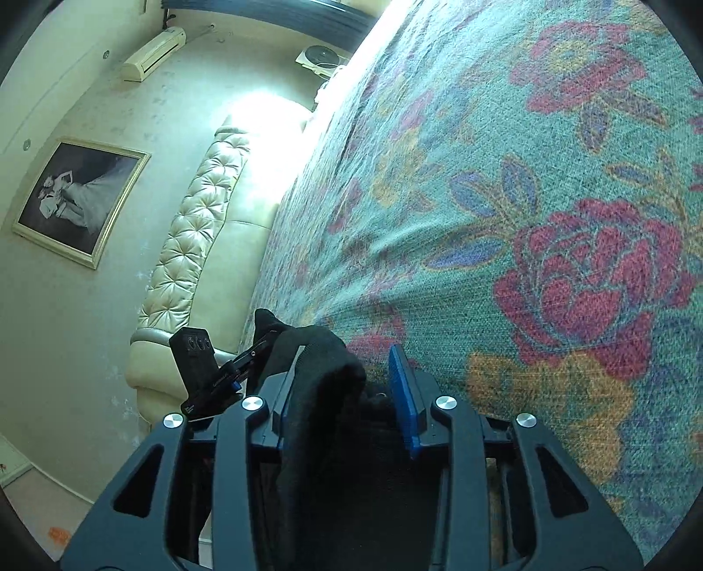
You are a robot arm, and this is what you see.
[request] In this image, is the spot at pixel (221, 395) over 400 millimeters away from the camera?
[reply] no
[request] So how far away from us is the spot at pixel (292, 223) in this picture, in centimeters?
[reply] Maybe 77.8 centimeters.
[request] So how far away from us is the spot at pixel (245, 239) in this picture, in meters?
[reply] It's roughly 1.237 meters from the lens.
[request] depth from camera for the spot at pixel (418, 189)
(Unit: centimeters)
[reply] 17.9 centimeters from the camera.
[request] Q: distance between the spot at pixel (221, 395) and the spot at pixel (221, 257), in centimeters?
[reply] approx 110.5 centimeters
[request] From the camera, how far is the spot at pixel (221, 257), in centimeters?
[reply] That's 120.2 centimeters.
